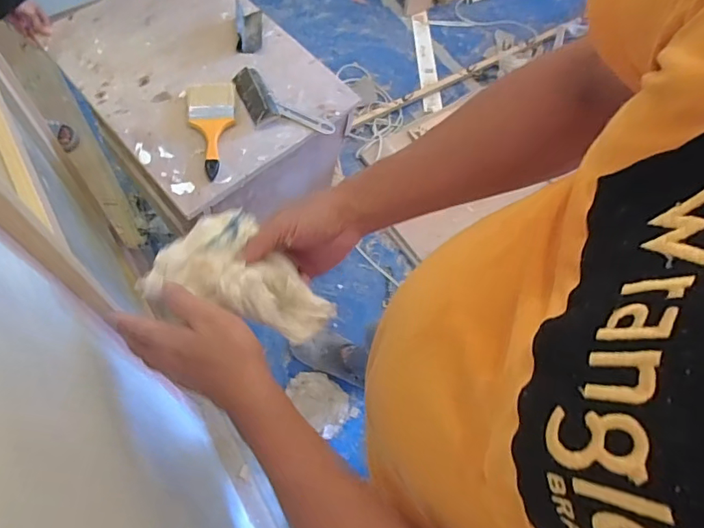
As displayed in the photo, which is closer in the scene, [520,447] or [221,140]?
[520,447]

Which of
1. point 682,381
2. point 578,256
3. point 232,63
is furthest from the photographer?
point 232,63

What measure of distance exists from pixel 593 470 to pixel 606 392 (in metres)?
0.03

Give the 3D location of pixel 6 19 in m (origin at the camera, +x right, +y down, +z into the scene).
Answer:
(-0.738, -0.524, 0.943)

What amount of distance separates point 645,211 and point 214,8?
1.12 metres

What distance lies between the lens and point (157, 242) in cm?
139.6

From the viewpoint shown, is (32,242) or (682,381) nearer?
(682,381)

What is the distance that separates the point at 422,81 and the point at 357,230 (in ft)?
5.05

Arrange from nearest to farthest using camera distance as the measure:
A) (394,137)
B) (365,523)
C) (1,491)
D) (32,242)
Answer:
(1,491) → (365,523) → (32,242) → (394,137)

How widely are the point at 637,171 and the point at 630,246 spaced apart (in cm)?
3.6

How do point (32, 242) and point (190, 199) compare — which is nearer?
point (32, 242)

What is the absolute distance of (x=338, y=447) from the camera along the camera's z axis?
1.25m

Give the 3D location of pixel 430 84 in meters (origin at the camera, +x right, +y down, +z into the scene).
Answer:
(0.271, -0.653, 1.817)

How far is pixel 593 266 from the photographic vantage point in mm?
228

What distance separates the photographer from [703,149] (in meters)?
0.20

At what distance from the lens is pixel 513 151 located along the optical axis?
16.72 inches

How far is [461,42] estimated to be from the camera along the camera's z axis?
1.99m

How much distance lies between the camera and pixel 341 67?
1840 mm

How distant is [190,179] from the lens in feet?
2.87

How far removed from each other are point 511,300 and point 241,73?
0.86 m

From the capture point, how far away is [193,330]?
38.0 centimetres

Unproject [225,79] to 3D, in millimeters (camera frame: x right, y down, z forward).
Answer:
(-265, -383, 978)

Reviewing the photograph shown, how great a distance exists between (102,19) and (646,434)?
4.031ft
